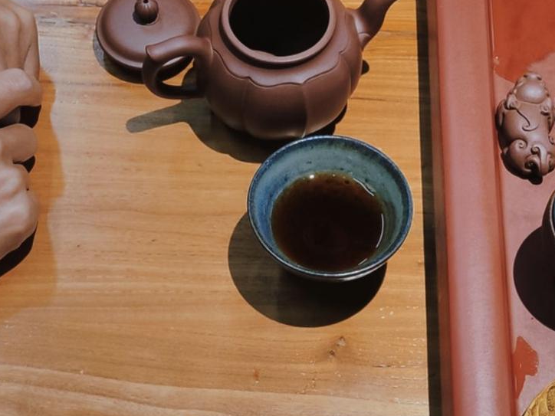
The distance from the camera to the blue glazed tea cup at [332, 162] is 0.713 meters.
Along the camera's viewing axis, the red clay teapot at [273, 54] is 0.725 meters out.
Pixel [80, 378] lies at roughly 0.702 meters from the camera.
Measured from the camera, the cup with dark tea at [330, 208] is 0.712 meters away.
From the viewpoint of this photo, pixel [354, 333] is 0.712 meters away.
